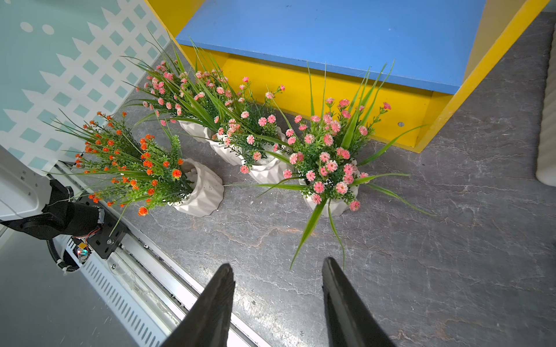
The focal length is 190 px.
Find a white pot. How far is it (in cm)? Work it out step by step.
Pixel: (201, 201)
Endpoints: (193, 215), (206, 167)
Span in pixels = √((206 - 193)² + (215 - 167)²) = 50 px
Real span ≈ 8.7 cm
Distance from the camera = focal length · real span / span in pixels = 190 · 8.7 / 50 = 33.1 cm
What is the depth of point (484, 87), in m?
0.345
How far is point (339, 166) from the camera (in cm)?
20.1
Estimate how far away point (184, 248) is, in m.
0.384
